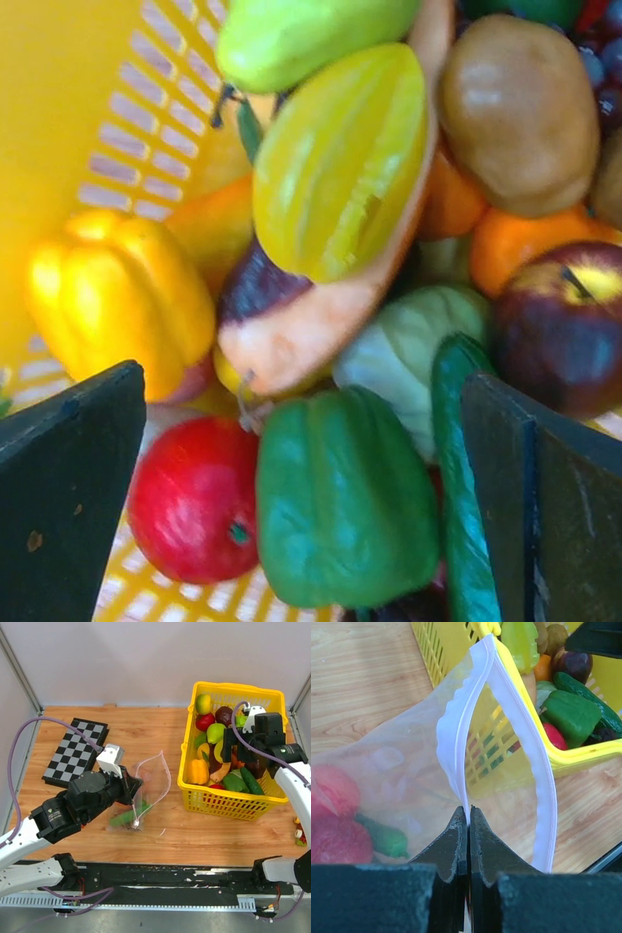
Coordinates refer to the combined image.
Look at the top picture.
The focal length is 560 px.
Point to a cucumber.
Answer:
(461, 492)

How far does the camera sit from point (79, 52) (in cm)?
22.7

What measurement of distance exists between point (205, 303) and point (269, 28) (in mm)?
123

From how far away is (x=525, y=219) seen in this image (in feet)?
0.833

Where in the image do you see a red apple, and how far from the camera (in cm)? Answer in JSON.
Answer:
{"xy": [195, 499], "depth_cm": 23.8}

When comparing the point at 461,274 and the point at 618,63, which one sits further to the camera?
the point at 461,274

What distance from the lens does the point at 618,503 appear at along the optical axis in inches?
2.63

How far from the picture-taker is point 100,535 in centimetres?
12.1

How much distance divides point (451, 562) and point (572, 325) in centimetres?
10.2

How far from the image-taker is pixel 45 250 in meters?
0.234

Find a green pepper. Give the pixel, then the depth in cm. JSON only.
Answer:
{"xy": [343, 499], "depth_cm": 21.4}

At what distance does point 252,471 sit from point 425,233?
15.3 centimetres

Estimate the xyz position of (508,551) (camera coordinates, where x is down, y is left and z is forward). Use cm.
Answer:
(4.7, -3.8, 10.7)

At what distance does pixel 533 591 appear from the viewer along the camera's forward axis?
0.095 m

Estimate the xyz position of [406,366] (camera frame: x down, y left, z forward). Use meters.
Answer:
(0.025, -0.044, 0.254)

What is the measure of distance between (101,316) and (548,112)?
194 mm

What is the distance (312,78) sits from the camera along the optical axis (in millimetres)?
213

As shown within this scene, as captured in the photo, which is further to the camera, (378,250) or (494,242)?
(494,242)

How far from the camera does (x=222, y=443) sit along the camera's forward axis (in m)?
0.255

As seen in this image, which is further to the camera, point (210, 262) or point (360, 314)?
point (210, 262)
